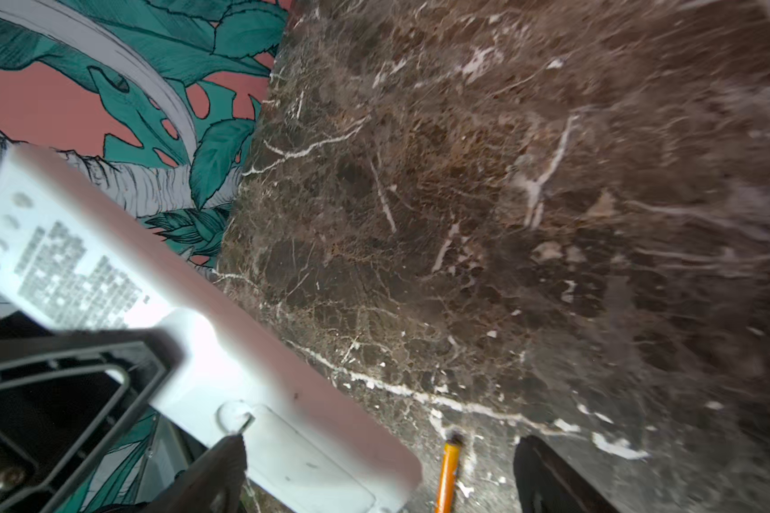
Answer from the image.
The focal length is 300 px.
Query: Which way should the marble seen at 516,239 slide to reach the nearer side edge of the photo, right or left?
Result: Right.
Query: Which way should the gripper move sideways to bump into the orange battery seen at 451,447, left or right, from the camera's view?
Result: Right.
